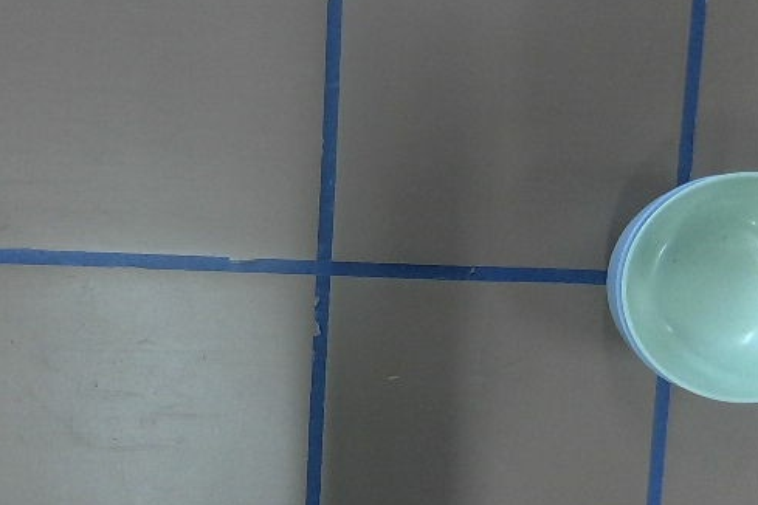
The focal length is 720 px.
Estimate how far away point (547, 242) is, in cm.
49.0
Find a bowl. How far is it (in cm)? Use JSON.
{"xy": [701, 264], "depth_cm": 48.3}
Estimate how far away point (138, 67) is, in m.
0.47
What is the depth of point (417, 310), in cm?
49.1
